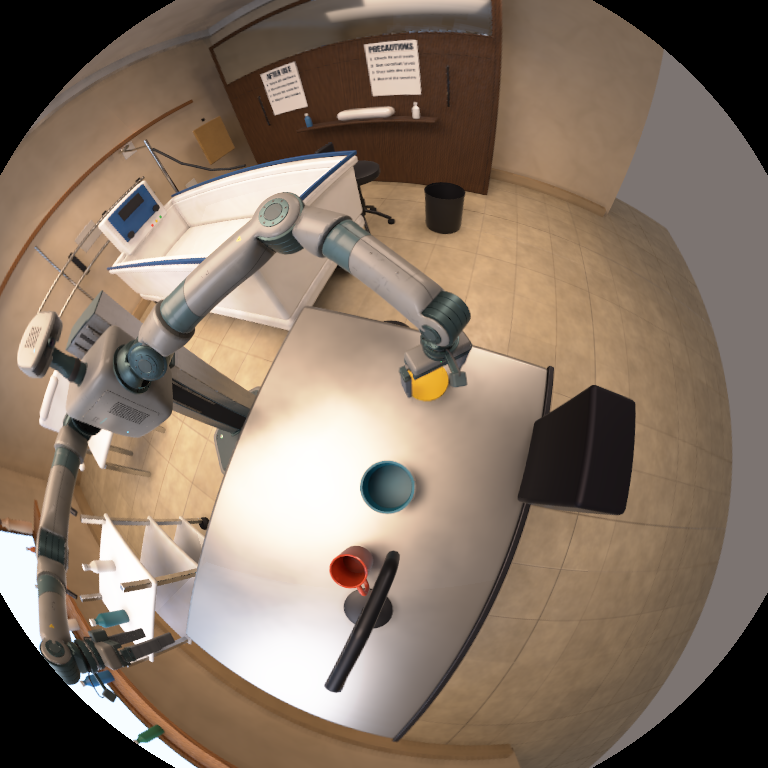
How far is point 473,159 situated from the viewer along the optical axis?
188.9cm

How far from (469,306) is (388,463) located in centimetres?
147.3

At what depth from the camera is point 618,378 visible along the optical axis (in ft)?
4.525

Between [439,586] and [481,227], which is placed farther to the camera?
[481,227]

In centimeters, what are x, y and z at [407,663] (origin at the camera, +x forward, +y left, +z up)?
(39.4, -6.0, -71.0)

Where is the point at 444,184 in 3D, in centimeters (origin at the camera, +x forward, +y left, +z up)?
(180.7, -53.1, 175.1)

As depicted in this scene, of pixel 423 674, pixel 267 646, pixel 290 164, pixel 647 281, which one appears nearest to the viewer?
pixel 423 674

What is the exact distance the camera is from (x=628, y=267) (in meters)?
1.744

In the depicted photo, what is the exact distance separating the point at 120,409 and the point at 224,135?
3907 millimetres

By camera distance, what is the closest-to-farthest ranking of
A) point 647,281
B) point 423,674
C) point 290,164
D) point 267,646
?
1. point 423,674
2. point 267,646
3. point 290,164
4. point 647,281

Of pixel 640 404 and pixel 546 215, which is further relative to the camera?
pixel 546 215

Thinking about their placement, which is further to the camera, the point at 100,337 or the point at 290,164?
the point at 290,164

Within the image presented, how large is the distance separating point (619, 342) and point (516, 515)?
192.5 centimetres

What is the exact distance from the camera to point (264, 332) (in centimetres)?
182.7

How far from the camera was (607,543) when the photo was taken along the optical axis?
100.6 cm

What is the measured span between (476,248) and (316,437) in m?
2.039

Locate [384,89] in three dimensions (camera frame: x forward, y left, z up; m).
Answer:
(1.352, -0.005, 2.782)

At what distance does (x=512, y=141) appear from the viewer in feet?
6.139

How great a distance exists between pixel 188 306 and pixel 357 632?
1.961 feet

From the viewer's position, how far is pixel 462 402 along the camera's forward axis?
639mm

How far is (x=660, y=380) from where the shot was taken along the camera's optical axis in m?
1.306

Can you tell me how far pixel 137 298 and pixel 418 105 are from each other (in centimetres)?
386.3

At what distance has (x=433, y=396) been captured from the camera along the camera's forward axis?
2.115 ft
